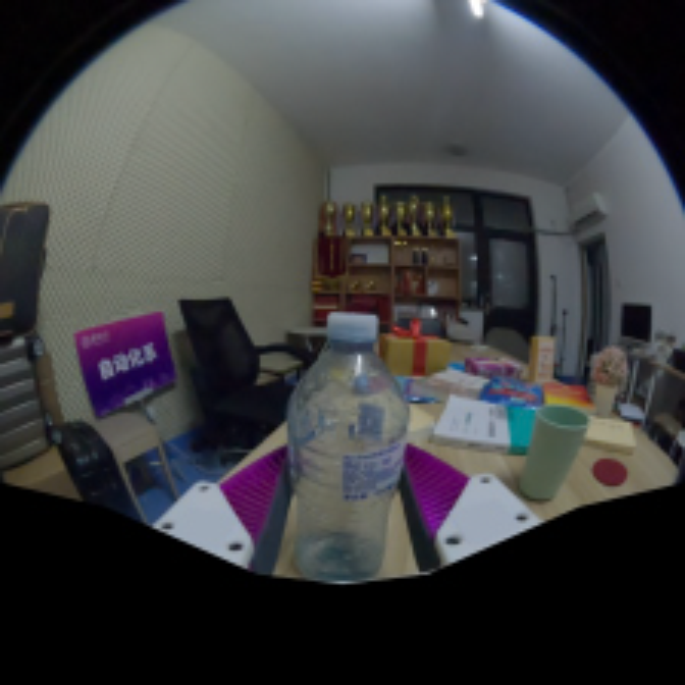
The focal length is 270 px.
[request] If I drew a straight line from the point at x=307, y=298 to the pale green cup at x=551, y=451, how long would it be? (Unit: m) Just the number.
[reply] 3.246
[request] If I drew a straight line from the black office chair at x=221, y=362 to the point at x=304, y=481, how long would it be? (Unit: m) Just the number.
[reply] 1.361
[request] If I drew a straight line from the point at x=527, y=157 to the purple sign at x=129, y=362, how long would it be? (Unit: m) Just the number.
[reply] 4.513
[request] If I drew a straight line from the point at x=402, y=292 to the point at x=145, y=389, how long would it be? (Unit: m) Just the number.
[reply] 2.848
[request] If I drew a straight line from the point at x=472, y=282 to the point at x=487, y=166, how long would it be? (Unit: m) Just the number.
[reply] 1.842
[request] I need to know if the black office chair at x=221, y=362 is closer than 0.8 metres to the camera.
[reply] No.
